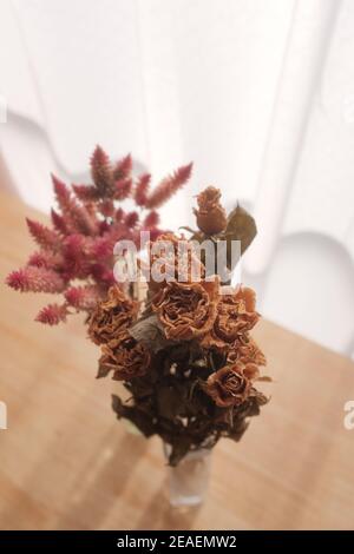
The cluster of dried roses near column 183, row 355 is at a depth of 0.62 m.
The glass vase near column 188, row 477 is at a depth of 0.81 m.
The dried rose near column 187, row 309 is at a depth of 0.56 m.
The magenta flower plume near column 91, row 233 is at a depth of 0.74 m.
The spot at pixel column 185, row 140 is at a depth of 0.95 m.
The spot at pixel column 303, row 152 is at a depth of 0.86 m.
